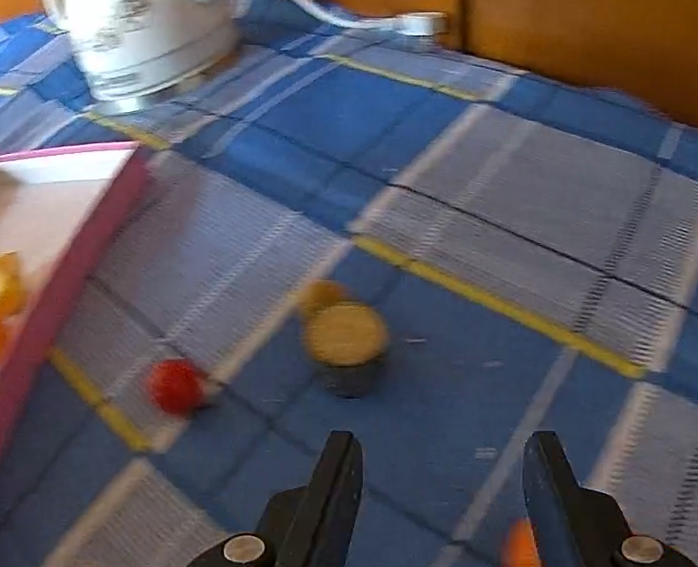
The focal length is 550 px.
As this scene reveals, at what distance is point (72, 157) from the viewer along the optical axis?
0.356m

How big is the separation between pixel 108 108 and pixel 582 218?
0.409 metres

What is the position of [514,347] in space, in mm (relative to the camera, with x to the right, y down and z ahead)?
(75, 29, 238)

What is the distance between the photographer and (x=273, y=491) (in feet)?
0.693

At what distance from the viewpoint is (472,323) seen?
249 millimetres

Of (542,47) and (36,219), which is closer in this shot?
(36,219)

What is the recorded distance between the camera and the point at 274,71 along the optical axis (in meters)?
0.438

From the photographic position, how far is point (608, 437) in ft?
0.662

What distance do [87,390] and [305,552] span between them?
217mm

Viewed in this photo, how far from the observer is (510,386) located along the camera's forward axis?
0.741 ft

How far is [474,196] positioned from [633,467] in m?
0.175

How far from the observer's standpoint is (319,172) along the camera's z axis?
0.334m

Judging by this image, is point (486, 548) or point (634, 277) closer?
point (486, 548)

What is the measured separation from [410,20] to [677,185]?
0.258 meters

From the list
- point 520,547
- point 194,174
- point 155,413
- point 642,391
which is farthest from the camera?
point 194,174

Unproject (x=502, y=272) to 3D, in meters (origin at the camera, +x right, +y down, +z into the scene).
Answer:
(0.077, -0.006, 0.265)

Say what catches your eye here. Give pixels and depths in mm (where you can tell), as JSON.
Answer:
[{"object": "red fruit", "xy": [175, 384], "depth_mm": 229}, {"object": "cut dark fruit", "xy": [348, 347], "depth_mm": 223}, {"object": "small orange", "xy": [525, 559]}, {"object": "white kettle", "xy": [144, 2], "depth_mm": 371}, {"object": "pink-rimmed white tray", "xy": [100, 223], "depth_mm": 309}]

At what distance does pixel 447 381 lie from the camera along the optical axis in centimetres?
23.3
